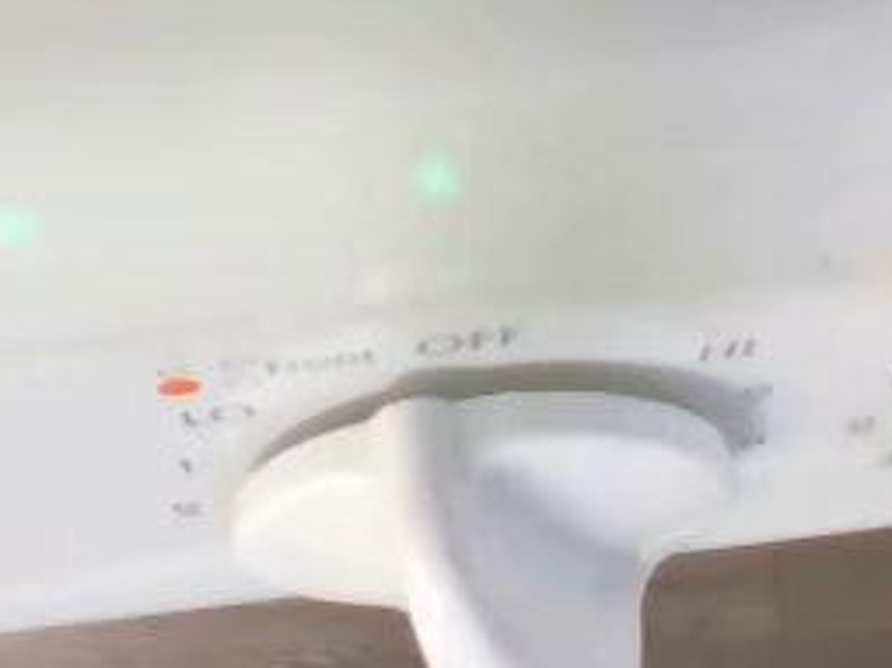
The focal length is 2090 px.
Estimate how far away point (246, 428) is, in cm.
19.9
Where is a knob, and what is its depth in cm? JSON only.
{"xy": [512, 519], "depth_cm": 19.4}
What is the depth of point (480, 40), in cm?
15.4
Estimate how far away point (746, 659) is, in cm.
107.9
